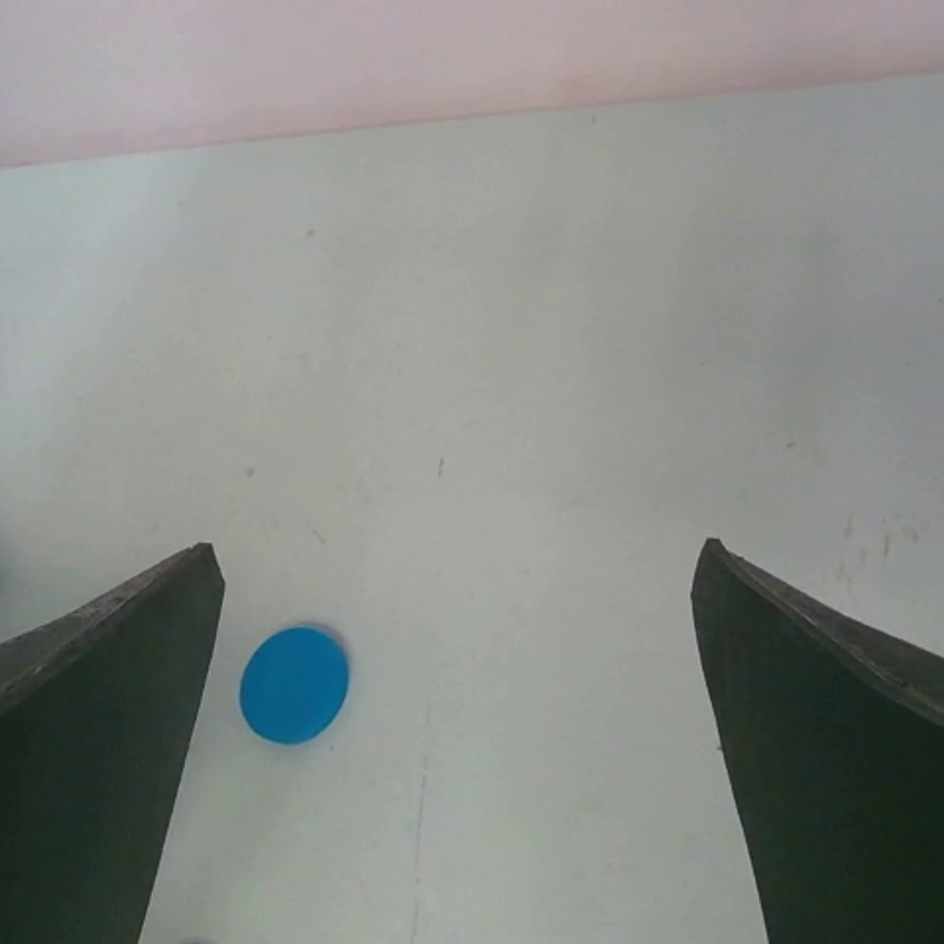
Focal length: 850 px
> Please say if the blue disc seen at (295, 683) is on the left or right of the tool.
Left
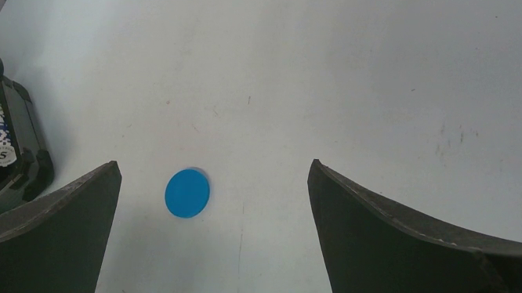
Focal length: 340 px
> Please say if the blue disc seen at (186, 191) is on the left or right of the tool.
Left
